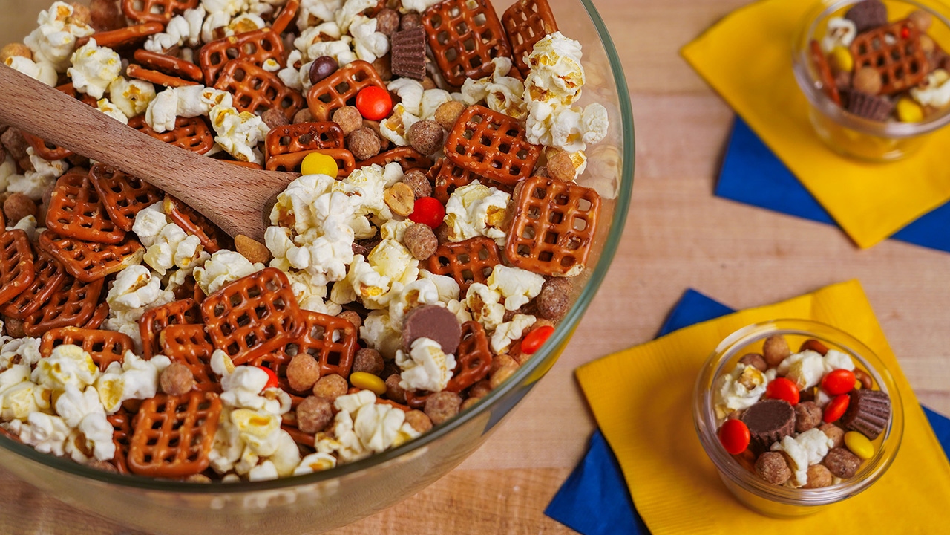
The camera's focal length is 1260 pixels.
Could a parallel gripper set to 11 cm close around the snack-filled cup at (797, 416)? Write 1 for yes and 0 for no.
1
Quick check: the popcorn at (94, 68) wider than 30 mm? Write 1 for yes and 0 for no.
0
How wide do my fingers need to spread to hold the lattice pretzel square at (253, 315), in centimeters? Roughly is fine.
approximately 3 cm
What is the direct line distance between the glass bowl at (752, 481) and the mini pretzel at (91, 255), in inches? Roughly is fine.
approximately 10 in
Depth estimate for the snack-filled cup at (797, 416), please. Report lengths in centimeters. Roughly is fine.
approximately 46 cm
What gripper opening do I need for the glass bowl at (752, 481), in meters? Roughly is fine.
approximately 0.07 m
